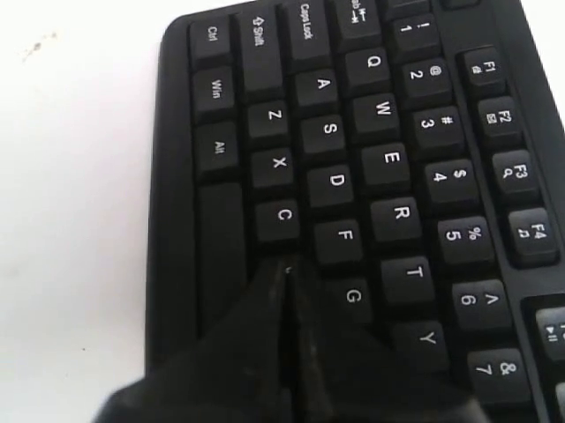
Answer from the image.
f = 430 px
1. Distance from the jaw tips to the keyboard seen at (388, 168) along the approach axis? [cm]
3.8 cm
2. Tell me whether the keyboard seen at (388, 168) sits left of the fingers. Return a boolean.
False
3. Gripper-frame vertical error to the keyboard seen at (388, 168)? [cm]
Up: 3.1 cm
